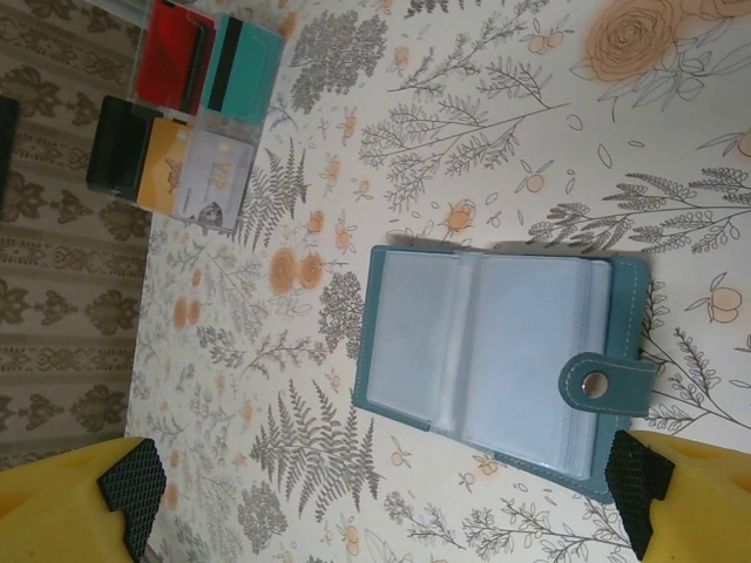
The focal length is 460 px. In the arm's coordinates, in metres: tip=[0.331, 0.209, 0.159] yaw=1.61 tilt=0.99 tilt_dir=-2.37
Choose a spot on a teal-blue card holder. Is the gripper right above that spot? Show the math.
Teal-blue card holder: at (452, 366)
Going straight down, the gripper lands at: (595, 422)
Error right in the picture ≈ -0.082 m
Error up in the picture ≈ 0.025 m
Picture right, in the arm's axes = (cos(yaw), sin(yaw)) = (cos(1.61), sin(1.61)) = (-0.039, 0.999)
Picture up, in the arm's axes = (-sin(yaw), cos(yaw)) = (-0.999, -0.039)
Move = error right × picture right + error up × picture up = -0.082 × (-0.039, 0.999) + 0.025 × (-0.999, -0.039) = (-0.022, -0.083) m
Goal = tip + move = (0.331, 0.209) + (-0.022, -0.083) = (0.309, 0.126) m
Distance to move = √((-0.022)² + (-0.083)²) = 0.086 m
Lined up (within 0.02 m)? 0.086 ≥ 0.02, so no
